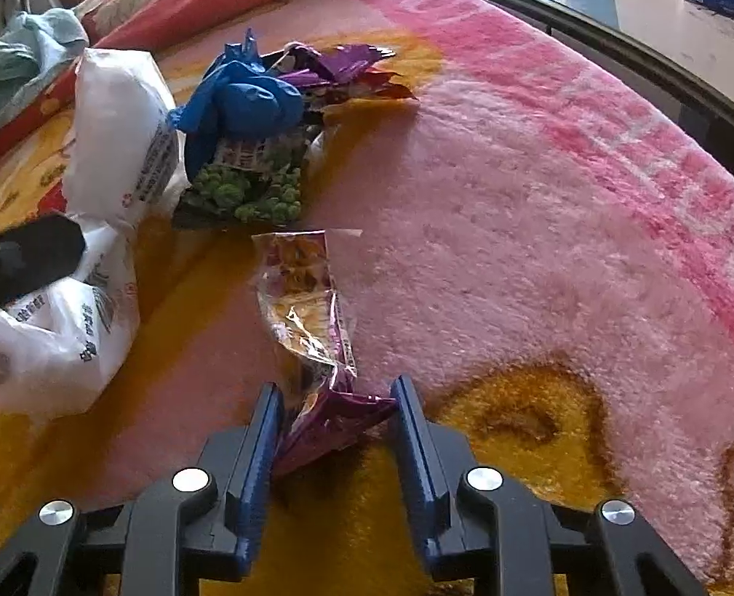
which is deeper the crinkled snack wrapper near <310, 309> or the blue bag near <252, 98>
the blue bag
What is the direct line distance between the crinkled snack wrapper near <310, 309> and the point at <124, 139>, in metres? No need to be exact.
0.11 m
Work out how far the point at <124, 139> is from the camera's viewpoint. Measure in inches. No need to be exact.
6 in
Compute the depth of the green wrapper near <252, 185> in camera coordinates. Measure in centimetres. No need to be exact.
18 cm
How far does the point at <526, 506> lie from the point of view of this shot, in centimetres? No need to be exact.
7 cm
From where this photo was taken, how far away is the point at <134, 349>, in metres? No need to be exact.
0.16 m
